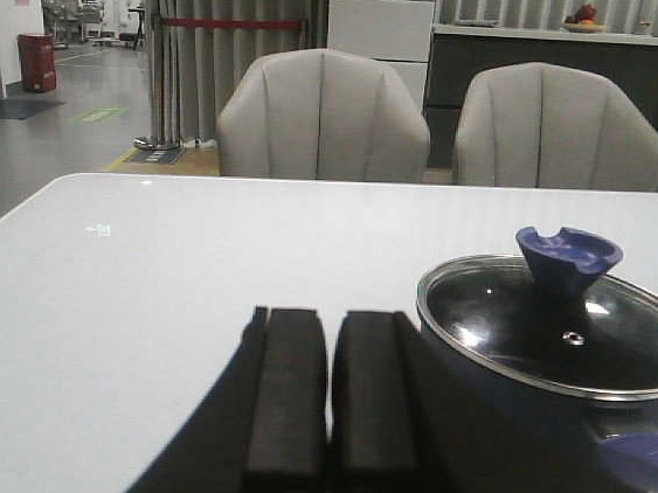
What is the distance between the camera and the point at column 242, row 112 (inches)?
I'd say 48.0 in.

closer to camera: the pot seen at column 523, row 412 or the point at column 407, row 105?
Going with the pot seen at column 523, row 412.

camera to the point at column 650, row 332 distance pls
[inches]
Maybe 13.8 in.

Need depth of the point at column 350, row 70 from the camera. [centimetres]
Around 130.1 cm.

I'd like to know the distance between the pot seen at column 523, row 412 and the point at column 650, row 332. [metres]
roughly 0.106 m

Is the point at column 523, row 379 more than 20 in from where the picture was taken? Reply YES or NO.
NO.

